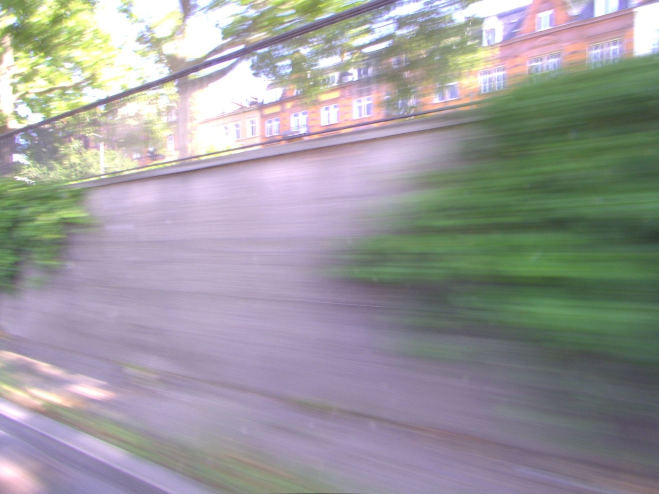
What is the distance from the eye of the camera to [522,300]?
2.22m

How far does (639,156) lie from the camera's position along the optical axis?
1.95 meters

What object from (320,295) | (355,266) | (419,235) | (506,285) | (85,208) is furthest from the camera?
(85,208)

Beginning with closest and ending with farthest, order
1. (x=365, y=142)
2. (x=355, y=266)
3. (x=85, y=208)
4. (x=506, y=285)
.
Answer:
(x=506, y=285), (x=355, y=266), (x=365, y=142), (x=85, y=208)

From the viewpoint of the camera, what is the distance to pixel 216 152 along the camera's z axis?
3.85 meters

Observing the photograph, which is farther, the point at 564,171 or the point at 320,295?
the point at 320,295

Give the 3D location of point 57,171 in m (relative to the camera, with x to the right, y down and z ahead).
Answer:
(-3.92, -1.04, 5.72)

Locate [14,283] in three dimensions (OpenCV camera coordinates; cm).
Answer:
(-472, 52, 588)

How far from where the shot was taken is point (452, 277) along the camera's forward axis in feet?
9.21

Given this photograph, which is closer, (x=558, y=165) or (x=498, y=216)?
(x=558, y=165)

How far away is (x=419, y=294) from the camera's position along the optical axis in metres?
2.74

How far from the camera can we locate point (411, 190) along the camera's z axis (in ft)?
9.65

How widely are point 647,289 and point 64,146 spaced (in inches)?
255

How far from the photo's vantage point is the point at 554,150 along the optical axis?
2306 millimetres

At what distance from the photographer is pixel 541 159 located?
2345 millimetres

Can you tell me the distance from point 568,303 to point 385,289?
123 centimetres

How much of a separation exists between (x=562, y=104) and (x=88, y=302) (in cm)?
530

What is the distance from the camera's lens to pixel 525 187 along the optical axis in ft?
7.80

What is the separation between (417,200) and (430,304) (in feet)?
2.25

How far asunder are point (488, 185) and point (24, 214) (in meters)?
6.15

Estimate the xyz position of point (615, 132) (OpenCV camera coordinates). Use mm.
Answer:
(1359, -522, 1983)

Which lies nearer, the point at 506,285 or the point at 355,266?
the point at 506,285

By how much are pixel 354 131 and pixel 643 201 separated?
1.86m
